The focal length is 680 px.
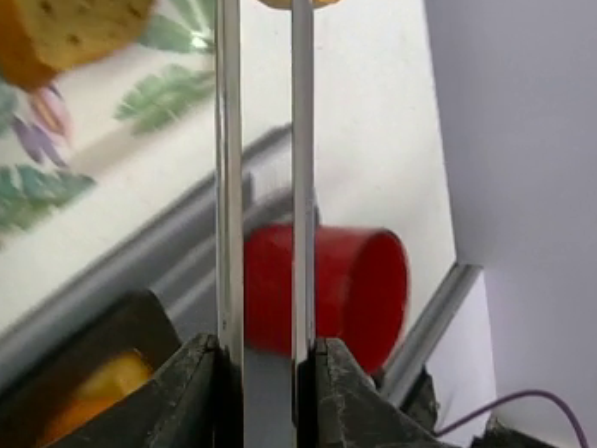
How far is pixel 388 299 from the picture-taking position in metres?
0.428

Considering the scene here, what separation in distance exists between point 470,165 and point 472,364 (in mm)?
247

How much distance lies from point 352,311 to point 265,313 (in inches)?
2.18

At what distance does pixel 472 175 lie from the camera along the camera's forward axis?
771 mm

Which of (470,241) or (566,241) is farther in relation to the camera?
(470,241)

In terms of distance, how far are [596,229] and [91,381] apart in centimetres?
60.8

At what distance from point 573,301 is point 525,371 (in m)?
0.140

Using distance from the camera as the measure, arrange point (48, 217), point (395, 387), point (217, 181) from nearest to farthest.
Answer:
point (48, 217) < point (217, 181) < point (395, 387)

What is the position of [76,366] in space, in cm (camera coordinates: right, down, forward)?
(-9.9, 6.3, 29.4)

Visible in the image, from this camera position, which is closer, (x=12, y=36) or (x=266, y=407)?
(x=12, y=36)

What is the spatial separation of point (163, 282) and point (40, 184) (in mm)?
91

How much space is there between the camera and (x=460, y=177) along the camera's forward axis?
0.779m

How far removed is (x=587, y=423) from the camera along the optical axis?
0.873m

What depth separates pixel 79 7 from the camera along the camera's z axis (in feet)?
0.906

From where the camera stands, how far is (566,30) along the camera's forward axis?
653mm

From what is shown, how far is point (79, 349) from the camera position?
0.295 m

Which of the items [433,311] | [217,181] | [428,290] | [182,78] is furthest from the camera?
[433,311]

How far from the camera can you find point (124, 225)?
0.341 m

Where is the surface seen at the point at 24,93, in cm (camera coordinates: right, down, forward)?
(-11.5, -5.4, 28.5)

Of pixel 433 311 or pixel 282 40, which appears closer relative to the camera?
pixel 282 40

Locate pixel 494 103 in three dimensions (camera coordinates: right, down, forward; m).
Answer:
(0.205, -0.124, 0.716)

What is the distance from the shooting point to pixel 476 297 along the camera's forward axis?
811 millimetres

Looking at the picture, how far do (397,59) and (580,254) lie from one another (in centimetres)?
34.0
